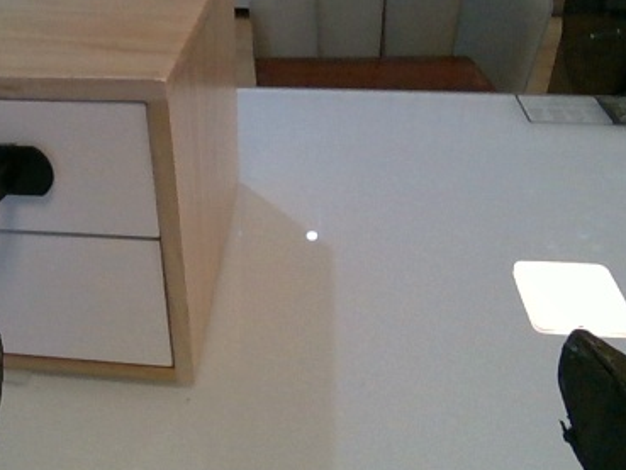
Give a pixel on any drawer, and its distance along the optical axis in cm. 97,163, 33 centimetres
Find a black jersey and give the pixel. I can't tell, because I don't see any black jersey.
